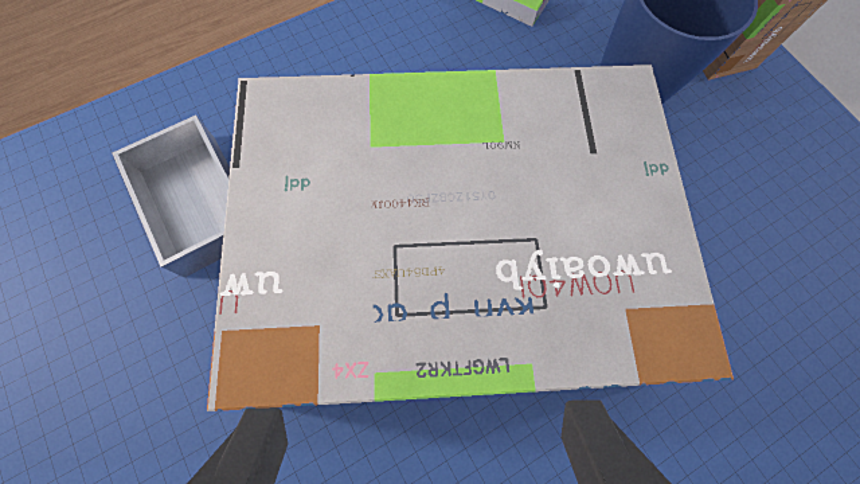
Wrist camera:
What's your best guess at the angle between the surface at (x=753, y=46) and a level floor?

90°

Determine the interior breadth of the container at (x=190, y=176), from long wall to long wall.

4.2 cm

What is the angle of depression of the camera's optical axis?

72°

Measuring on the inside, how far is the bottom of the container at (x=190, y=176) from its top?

2.0 cm

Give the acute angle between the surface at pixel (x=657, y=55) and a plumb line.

4°

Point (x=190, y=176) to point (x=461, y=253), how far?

17.1 cm

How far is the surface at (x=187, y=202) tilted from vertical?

90°

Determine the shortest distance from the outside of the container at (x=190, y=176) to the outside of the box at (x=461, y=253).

0.4 cm

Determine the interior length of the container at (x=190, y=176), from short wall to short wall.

6.8 cm

